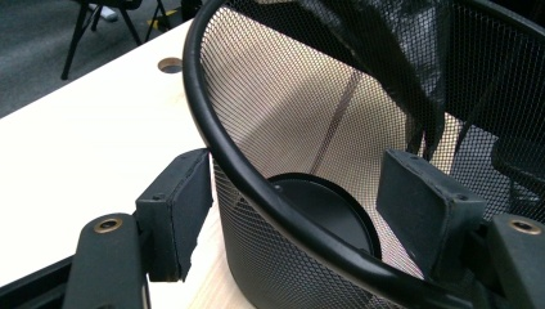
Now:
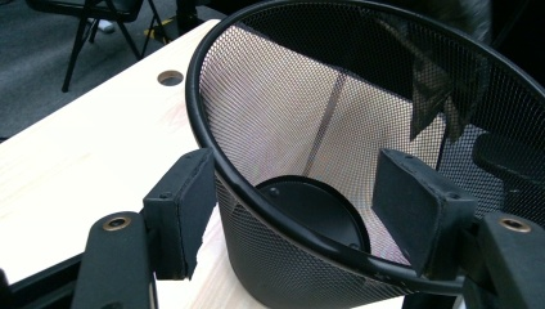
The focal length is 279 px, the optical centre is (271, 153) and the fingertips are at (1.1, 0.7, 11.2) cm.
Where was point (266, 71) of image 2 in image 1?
[272, 60]
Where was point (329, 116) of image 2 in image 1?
[342, 113]
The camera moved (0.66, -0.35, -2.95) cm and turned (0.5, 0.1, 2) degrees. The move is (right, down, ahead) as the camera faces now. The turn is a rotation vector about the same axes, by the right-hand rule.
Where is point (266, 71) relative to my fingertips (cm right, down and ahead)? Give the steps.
Same point in image 1: (272, 60)
Lens distortion: small
With the camera's turn undone = (272, 60) rotated by (-0.5, -0.1, -2) degrees = (268, 63)
Shift in y = 63 - 71 = -8 px, too small to triangulate
Estimated depth ≈ 24.8 cm
Right of the camera = (x - centre x) × depth / focal length = (266 - 271) × 24.8 / 279 = -0.4 cm
Down from the camera = (y - centre y) × depth / focal length = (71 - 153) × 24.8 / 279 = -7.3 cm
Offset = (right, down, depth) - fingertips = (-0.4, -7.3, 24.8) - (1.1, 0.7, 11.2) = (-1.5, -8.0, 13.6) cm
Between the fingers? no
